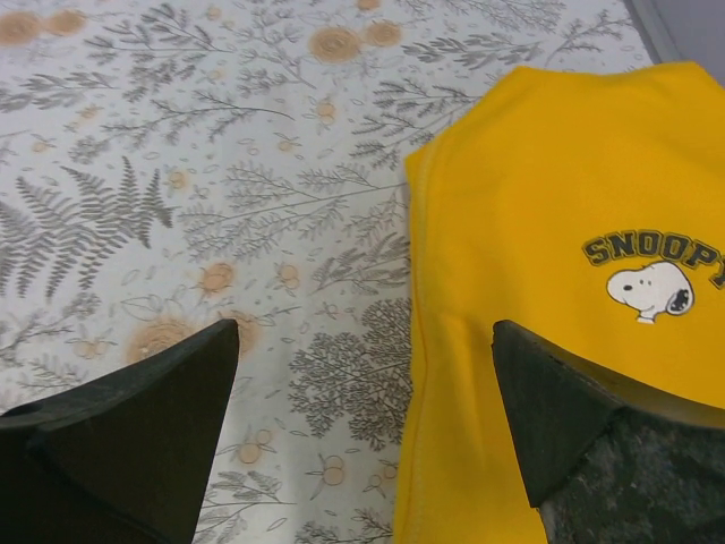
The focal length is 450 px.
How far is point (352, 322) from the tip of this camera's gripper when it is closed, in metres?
0.118

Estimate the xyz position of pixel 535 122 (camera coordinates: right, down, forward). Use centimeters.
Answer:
(8.1, -7.4, 21.3)

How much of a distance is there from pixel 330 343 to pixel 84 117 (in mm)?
253

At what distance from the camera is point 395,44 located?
1.146 feet

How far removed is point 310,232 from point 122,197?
13.2cm

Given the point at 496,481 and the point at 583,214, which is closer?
the point at 496,481

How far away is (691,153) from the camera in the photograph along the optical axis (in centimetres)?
20.3

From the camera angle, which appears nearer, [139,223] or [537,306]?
[537,306]

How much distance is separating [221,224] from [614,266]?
229 millimetres

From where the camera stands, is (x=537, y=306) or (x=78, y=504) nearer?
(x=78, y=504)

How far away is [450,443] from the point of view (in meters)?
0.184

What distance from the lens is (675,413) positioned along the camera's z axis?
2.91 inches

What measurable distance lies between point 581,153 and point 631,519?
176mm

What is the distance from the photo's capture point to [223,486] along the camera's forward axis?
9.22 inches

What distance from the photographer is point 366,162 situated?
30.8 centimetres

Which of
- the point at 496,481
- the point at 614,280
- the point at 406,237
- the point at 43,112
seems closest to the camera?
the point at 496,481

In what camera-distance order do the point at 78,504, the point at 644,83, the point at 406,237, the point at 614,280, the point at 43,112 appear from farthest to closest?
the point at 43,112
the point at 406,237
the point at 644,83
the point at 614,280
the point at 78,504

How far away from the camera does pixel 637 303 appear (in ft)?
0.635

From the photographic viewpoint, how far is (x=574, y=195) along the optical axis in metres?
0.203

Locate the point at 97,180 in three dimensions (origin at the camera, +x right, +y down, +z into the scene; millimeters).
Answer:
(-186, -67, 304)

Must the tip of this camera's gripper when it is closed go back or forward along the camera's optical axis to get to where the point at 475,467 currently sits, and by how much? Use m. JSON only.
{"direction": "forward", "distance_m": 0.028}

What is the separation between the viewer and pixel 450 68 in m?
0.340

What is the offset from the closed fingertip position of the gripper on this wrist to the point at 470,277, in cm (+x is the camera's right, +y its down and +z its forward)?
(4.7, -1.9, 4.8)

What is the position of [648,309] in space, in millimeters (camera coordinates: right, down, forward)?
(123, 14, 192)

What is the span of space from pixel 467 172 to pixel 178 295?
0.186 meters

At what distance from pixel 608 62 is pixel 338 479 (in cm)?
35.8

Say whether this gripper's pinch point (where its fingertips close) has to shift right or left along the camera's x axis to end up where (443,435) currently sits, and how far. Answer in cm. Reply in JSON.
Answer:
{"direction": "right", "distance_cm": 3.3}
